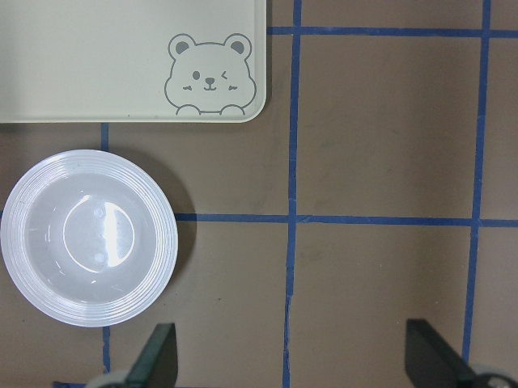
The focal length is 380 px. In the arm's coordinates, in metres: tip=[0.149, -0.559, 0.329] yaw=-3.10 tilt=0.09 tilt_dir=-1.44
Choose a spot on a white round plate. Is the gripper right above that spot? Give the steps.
White round plate: pixel (89, 234)
Going straight down, the gripper lands at: (274, 235)
Offset right in the picture ≈ -0.242 m
Offset up in the picture ≈ 0.008 m
Picture right, in the arm's axes = (cos(yaw), sin(yaw)) = (cos(-3.10), sin(-3.10)) = (-0.999, -0.042)
Picture up, in the arm's axes = (-sin(yaw), cos(yaw)) = (0.042, -0.999)
Move = offset right × picture right + offset up × picture up = -0.242 × (-0.999, -0.042) + 0.008 × (0.042, -0.999) = (0.242, 0.002) m
New position = tip + move = (0.149, -0.559) + (0.242, 0.002) = (0.391, -0.557) m
Length of the move = √(0.242² + 0.002²) = 0.242 m
Lined up (within 0.02 m)? 0.242 ≥ 0.02, so no
